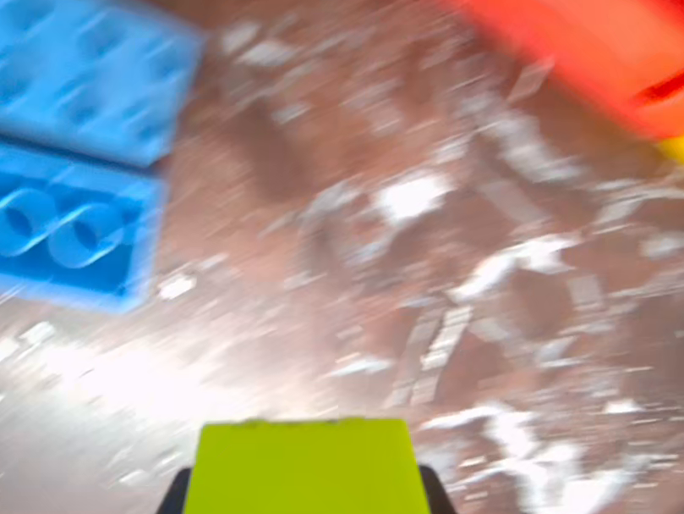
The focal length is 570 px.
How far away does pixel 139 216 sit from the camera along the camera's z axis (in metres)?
0.145

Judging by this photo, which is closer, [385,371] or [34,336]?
[34,336]

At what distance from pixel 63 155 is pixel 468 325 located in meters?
0.140

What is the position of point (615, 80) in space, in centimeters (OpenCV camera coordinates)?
(7.3, -4.5, 15.3)

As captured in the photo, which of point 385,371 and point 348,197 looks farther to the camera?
point 385,371

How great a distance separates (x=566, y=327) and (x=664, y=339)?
43mm

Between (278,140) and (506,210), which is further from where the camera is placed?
(506,210)

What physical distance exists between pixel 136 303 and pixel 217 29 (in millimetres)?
81

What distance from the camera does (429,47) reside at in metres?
0.171

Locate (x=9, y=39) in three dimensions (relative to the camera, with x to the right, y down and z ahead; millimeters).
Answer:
(-72, -44, 114)

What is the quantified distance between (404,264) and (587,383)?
8.8 cm

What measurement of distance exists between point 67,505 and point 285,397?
77 mm

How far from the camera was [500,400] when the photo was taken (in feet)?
0.716

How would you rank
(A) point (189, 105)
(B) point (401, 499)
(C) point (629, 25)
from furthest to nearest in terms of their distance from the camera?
(A) point (189, 105) → (C) point (629, 25) → (B) point (401, 499)

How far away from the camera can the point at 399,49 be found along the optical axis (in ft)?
0.553

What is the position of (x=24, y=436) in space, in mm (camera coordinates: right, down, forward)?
(-99, 51, 180)

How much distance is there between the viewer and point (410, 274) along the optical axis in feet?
0.636

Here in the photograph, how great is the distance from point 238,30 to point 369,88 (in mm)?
43

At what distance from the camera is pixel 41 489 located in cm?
18.7

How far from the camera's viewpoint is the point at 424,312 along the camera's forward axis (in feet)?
0.654

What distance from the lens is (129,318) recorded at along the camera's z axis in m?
0.176

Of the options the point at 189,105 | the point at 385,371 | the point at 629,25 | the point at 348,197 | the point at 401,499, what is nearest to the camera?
the point at 401,499

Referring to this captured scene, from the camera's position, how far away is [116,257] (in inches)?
5.82
